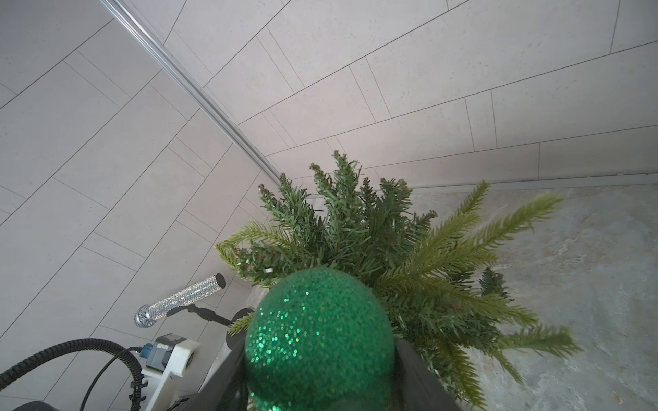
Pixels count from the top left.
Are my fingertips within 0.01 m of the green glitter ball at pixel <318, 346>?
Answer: no
